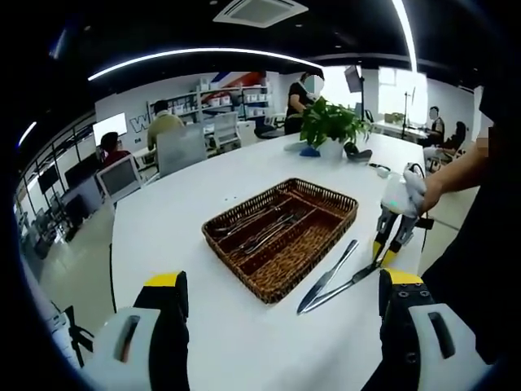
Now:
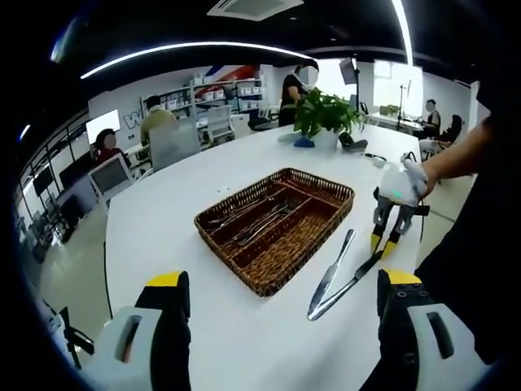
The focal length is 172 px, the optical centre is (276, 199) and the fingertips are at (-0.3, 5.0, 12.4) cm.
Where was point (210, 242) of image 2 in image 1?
[217, 250]
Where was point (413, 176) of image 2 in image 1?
[410, 188]
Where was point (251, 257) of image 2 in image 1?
[257, 265]
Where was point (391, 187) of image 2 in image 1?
[392, 199]
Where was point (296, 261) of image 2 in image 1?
[301, 270]
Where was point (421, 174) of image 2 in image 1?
[419, 186]
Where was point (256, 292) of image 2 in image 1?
[261, 299]
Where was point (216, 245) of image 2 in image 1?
[223, 253]
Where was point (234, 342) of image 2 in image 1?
[239, 346]
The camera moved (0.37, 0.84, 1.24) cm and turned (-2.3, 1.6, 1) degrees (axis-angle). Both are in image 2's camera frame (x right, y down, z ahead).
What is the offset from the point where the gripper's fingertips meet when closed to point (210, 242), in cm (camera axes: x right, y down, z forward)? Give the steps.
Same point in image 1: (217, 250)
Lens distortion: small
Without the rotation = (217, 250) rotated by (2.3, -1.6, -1) degrees = (213, 244)
Parallax in x = 213 - 210 = 3 px, too small to triangulate
Depth by eye ~ 33.3 cm
Right of the camera ~ -13.8 cm
Down from the camera ~ 9.0 cm
From the fingertips = (right, down, depth) - fingertips = (-13.8, 9.0, 33.3) - (-0.3, 5.0, 12.4) = (-13.5, 4.0, 20.9) cm
If I closed now, would that point be between the fingertips? no
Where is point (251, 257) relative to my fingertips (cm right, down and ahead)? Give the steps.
Same point in image 1: (257, 265)
Lens distortion: small
Without the rotation = (257, 265) rotated by (2.3, -1.6, -1) degrees = (254, 258)
Parallax in x = 254 - 251 = 3 px, too small to triangulate
Depth by eye ~ 32.9 cm
Right of the camera ~ -4.9 cm
Down from the camera ~ 11.6 cm
From the fingertips = (right, down, depth) - fingertips = (-4.9, 11.6, 32.9) - (-0.3, 5.0, 12.4) = (-4.6, 6.6, 20.5) cm
If I closed now, would that point be between the fingertips? no
